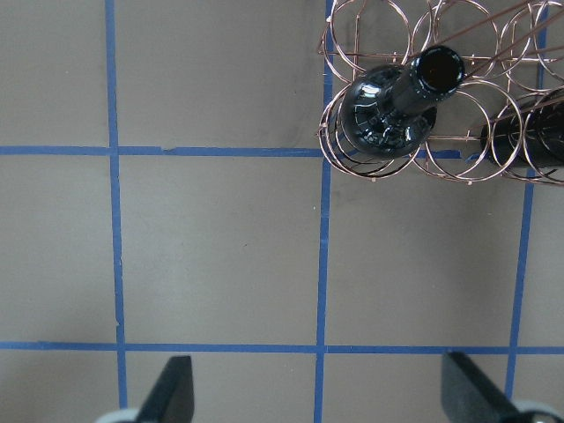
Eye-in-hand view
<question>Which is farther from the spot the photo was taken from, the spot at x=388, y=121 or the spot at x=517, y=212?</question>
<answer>spot at x=517, y=212</answer>
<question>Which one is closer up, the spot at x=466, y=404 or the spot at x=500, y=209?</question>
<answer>spot at x=466, y=404</answer>
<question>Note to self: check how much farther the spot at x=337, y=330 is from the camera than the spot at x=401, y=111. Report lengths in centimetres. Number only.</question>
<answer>23</answer>
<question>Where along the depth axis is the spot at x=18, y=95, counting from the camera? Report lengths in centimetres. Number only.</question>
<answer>46</answer>
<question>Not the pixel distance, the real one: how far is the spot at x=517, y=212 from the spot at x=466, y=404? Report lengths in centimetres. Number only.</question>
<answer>42</answer>
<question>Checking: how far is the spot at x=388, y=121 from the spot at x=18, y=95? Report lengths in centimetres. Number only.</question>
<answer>42</answer>
